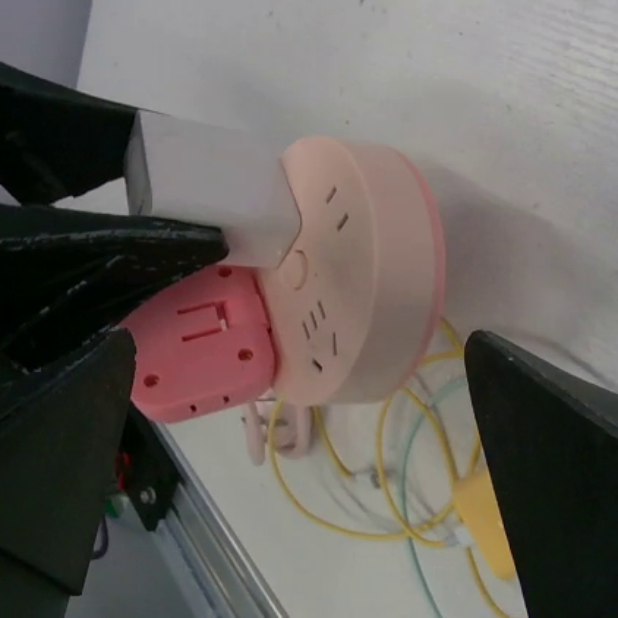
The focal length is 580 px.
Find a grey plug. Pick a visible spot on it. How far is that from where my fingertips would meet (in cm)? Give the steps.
Where the fingertips would meet: pixel (299, 345), depth ≈ 14.9 cm
Grey plug: pixel (198, 179), depth ≈ 20.1 cm
Ahead = object depth - fingertip depth = 20.1 - 14.9 = 5.2 cm
Right of the fingertips ≈ -3.6 cm
Down from the fingertips ≈ -5.1 cm
Straight-line distance = √(ahead² + right² + down²) = √(5.2² + (-3.6)² + (-5.1)²) = 8.1 cm
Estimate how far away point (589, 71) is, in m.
0.219
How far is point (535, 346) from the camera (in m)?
0.239
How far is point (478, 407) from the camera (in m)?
0.139
